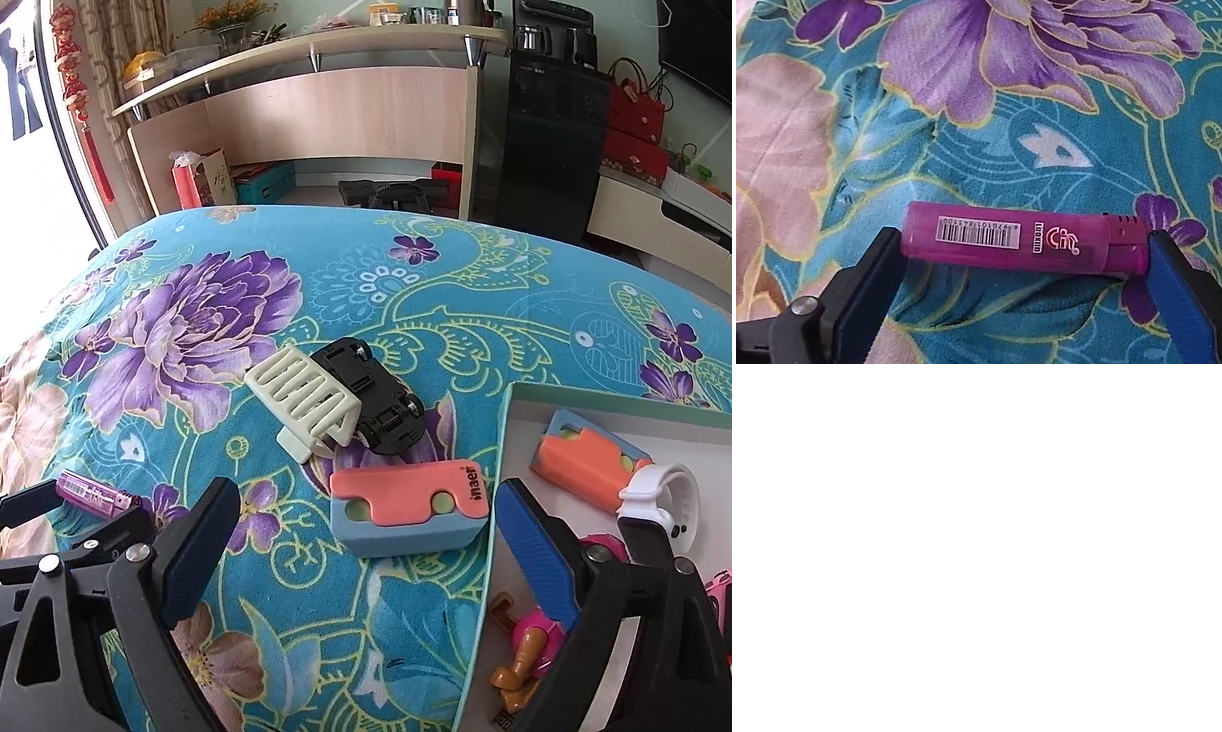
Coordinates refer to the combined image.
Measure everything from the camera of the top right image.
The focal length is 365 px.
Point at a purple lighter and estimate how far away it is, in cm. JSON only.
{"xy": [1023, 245], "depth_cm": 10.6}
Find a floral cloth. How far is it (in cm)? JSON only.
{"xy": [955, 131], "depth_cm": 14.8}
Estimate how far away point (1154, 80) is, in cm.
16.5
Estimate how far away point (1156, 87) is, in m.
0.163
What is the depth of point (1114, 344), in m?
0.109
